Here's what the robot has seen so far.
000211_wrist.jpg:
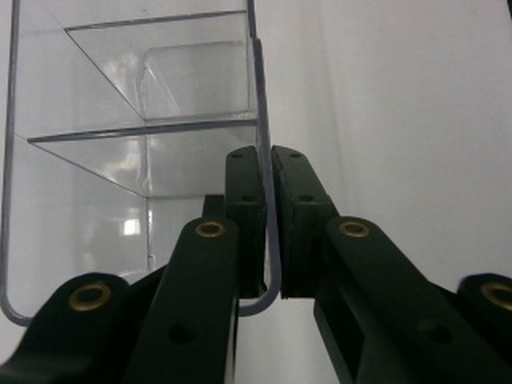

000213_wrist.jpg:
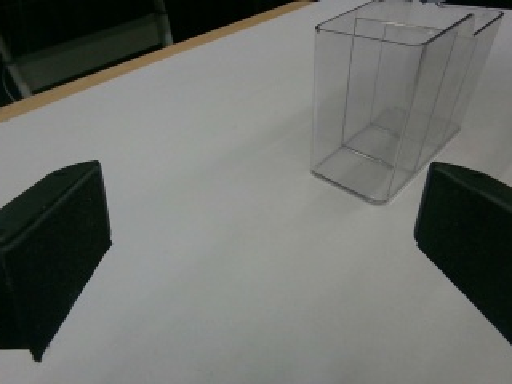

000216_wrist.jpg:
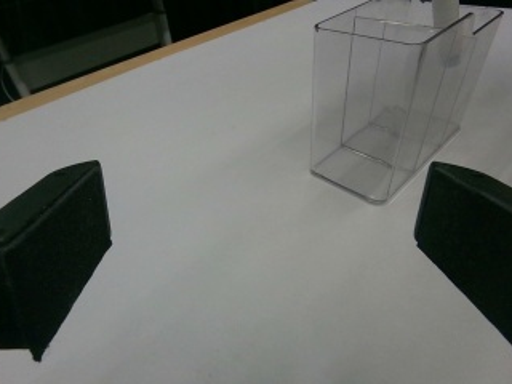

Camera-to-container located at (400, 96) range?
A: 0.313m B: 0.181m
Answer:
B
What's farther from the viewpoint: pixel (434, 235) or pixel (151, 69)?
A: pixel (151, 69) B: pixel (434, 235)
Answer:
A
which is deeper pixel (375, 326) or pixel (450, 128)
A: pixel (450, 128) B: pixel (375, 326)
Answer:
A
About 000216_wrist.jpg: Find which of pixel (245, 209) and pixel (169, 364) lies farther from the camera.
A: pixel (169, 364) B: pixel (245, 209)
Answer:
B
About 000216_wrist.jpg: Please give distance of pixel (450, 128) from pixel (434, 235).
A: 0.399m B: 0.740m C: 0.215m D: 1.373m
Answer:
C
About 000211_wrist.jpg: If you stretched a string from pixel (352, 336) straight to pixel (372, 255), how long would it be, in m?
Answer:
0.017m
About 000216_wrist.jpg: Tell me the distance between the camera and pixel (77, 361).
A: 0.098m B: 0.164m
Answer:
B
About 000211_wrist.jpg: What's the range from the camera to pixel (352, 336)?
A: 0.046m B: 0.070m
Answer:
B
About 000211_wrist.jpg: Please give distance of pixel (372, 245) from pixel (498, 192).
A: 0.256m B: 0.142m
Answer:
B
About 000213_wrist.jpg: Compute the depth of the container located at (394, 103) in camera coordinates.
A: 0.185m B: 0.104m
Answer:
A
